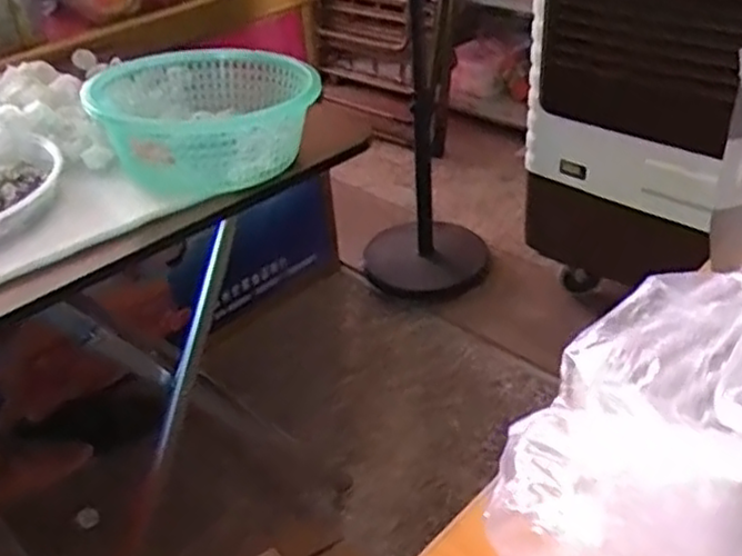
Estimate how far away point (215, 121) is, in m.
0.79
